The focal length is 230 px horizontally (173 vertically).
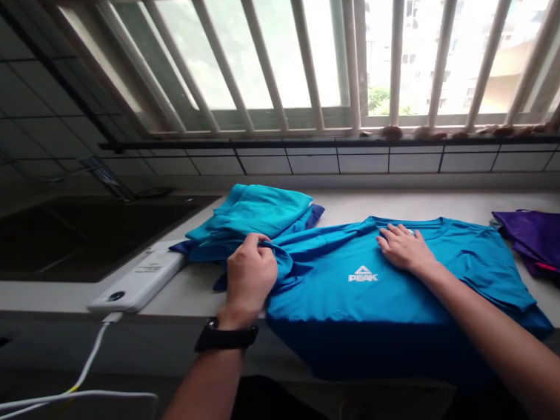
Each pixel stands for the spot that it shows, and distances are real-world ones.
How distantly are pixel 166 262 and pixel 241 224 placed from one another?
17.8cm

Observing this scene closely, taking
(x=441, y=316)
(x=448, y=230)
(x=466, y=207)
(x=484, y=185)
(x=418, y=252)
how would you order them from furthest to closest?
1. (x=484, y=185)
2. (x=466, y=207)
3. (x=448, y=230)
4. (x=418, y=252)
5. (x=441, y=316)

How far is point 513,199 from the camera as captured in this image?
0.465 metres

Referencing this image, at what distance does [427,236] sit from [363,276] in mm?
183

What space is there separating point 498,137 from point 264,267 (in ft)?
2.251

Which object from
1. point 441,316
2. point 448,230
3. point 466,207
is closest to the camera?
point 441,316

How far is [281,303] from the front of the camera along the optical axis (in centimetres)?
37.0

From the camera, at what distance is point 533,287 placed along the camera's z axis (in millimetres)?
244

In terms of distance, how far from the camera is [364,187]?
2.366 feet

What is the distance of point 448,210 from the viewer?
0.485 metres

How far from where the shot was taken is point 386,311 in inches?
11.71

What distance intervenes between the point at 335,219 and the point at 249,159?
38.7cm

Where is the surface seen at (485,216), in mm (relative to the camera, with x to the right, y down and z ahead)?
(470, 16, 426)

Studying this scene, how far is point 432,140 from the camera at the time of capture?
1.771 ft

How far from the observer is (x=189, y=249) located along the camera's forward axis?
528 millimetres

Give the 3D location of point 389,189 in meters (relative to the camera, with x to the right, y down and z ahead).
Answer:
(0.337, -0.089, 0.681)

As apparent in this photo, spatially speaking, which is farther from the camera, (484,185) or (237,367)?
(484,185)

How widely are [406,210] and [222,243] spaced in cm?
41.1

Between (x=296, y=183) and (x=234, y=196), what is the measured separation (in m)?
0.285

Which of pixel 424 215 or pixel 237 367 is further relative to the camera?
pixel 424 215

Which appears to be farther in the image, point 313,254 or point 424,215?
point 424,215

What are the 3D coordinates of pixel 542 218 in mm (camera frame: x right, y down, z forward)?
(530, 20, 334)

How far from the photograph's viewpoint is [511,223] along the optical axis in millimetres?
345
